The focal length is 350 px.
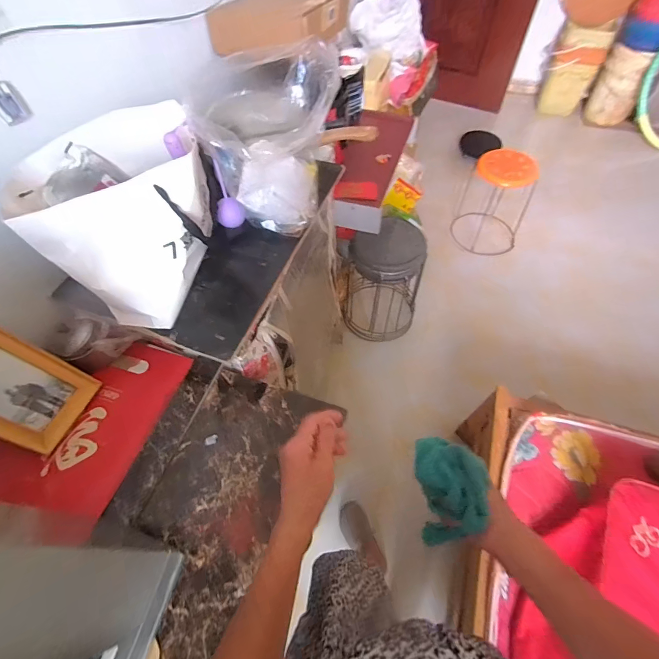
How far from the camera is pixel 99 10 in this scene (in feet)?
2.15

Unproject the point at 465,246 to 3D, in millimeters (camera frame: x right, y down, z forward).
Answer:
(728, -445, 1890)

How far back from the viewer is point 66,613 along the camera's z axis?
34.8cm

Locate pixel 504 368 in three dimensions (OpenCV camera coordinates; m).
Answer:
(0.700, 0.158, 1.411)

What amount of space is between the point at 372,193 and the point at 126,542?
41.66 inches

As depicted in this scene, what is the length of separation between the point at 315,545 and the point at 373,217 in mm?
1070

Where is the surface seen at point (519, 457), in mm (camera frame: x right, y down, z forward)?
(526, 354, 978)

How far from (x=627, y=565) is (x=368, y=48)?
188.4 centimetres

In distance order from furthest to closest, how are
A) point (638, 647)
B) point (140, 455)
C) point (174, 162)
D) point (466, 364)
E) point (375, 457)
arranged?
1. point (466, 364)
2. point (375, 457)
3. point (140, 455)
4. point (174, 162)
5. point (638, 647)

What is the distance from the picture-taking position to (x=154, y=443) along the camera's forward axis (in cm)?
63.0

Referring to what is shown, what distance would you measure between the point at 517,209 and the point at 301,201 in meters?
1.48

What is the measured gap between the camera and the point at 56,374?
649 millimetres

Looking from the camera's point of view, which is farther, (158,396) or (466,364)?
(466,364)

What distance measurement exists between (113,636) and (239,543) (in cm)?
17.9

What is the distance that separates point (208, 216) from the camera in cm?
63.8

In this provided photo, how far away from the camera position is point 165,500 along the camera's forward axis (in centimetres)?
58.1

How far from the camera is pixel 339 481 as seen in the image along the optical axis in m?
1.26

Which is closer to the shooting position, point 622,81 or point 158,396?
point 158,396

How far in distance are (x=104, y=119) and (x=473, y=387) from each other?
58.91 inches

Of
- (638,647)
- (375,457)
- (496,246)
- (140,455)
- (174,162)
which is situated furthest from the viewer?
(496,246)

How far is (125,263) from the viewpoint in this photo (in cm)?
55.2

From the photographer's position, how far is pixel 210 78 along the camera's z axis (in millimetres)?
927

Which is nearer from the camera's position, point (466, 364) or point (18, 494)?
point (18, 494)
